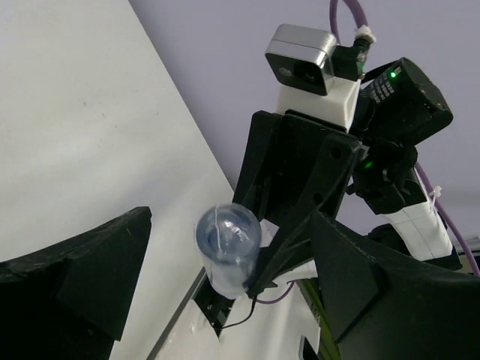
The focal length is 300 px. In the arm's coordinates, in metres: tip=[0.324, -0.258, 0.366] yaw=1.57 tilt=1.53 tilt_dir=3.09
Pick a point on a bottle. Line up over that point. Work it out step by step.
Bottle: at (229, 232)
Going straight down, the gripper lands at: (228, 215)
Error right in the image ≈ -0.002 m
Error up in the image ≈ -0.011 m
Image right, in the arm's axes = (cos(yaw), sin(yaw)) = (cos(1.57), sin(1.57)) = (0.001, 1.000)
Image up, in the arm's axes = (-sin(yaw), cos(yaw)) = (-1.000, 0.001)
Move = error right × image right + error up × image up = -0.002 × (0.001, 1.000) + (-0.011) × (-1.000, 0.001) = (0.011, -0.002) m
Target = tip + move = (0.324, -0.258) + (0.011, -0.002) = (0.335, -0.260) m
Distance to move = √(0.011² + (-0.002)²) = 0.011 m
Lined up before moving (within 0.02 m)? 0.011 < 0.02, so yes
